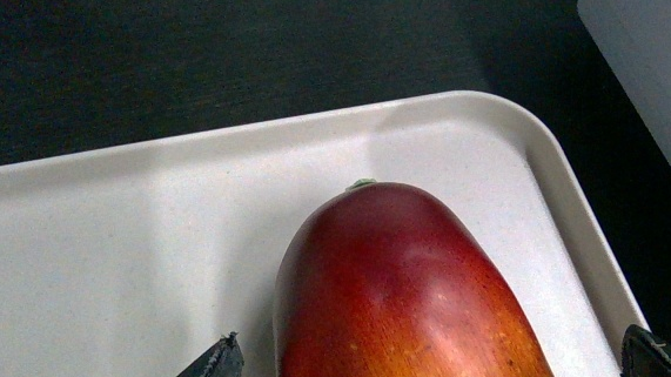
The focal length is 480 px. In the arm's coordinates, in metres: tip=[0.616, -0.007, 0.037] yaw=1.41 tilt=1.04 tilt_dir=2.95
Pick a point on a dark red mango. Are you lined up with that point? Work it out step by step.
Dark red mango: at (423, 355)
Spot straight below the gripper: (429, 343)
Gap right in the image ~ -0.002 m
Gap up in the image ~ -0.005 m
Image right, in the arm's axes = (cos(yaw), sin(yaw)) = (cos(1.41), sin(1.41)) = (0.160, 0.987)
Image up, in the arm's axes = (-sin(yaw), cos(yaw)) = (-0.987, 0.160)
Move = gap right * image right + gap up * image up = -0.002 * (0.160, 0.987) + (-0.005) * (-0.987, 0.160) = (0.005, -0.003) m
Goal = tip + move = (0.616, -0.007) + (0.005, -0.003) = (0.621, -0.010) m
Distance to move = sqrt(0.005**2 + (-0.003)**2) = 0.006 m
Lined up (within 0.02 m)? 0.006 < 0.02, so yes
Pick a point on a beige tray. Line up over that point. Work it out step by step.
Beige tray: at (141, 237)
Spot straight below the gripper: (429, 343)
Gap right in the image ~ -0.090 m
Gap up in the image ~ 0.049 m
Image right, in the arm's axes = (cos(yaw), sin(yaw)) = (cos(1.41), sin(1.41)) = (0.160, 0.987)
Image up, in the arm's axes = (-sin(yaw), cos(yaw)) = (-0.987, 0.160)
Move = gap right * image right + gap up * image up = -0.090 * (0.160, 0.987) + 0.049 * (-0.987, 0.160) = (-0.063, -0.081) m
Goal = tip + move = (0.616, -0.007) + (-0.063, -0.081) = (0.553, -0.088) m
Distance to move = sqrt((-0.063)**2 + (-0.081)**2) = 0.103 m
Lined up to begin with (within 0.02 m)? 0.103 >= 0.02, so no
